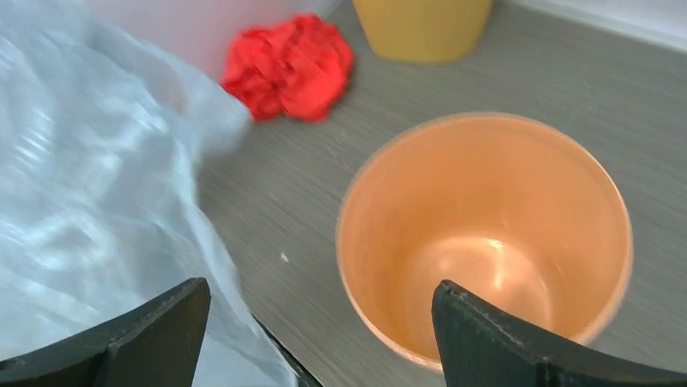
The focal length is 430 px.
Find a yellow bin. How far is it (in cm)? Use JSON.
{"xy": [424, 28], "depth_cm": 67.3}
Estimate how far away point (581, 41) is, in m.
0.671
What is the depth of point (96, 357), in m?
0.079
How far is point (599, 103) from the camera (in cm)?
62.1
